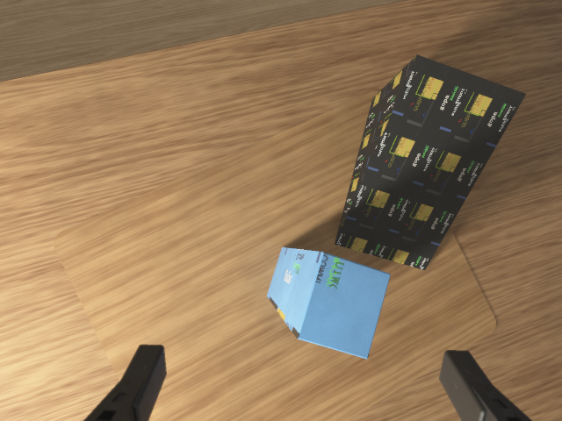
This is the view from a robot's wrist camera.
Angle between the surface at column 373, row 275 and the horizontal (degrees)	0
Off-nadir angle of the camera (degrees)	9
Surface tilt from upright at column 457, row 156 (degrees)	59
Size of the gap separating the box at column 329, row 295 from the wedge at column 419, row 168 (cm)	2.3
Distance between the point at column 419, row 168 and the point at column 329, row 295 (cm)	21.4
